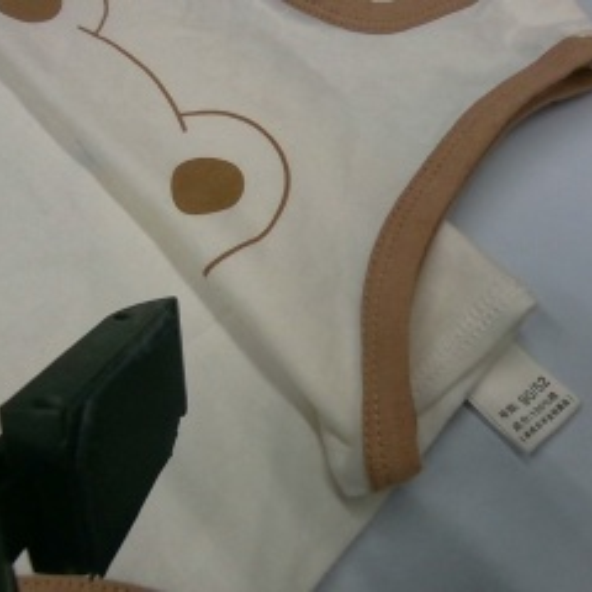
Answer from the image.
- How wide is the white care label seen at (526, 410) where the fingers would close on it, in mm? Roughly is fine. Number only.
= 21
- From where this photo was taken, how far away is the bodysuit seen at (235, 186), in mm? Roughly is fine. Number only.
= 163
- camera to the white care label seen at (526, 410) distance pls
Report lengths in mm. Roughly is fine. Number only.
= 130
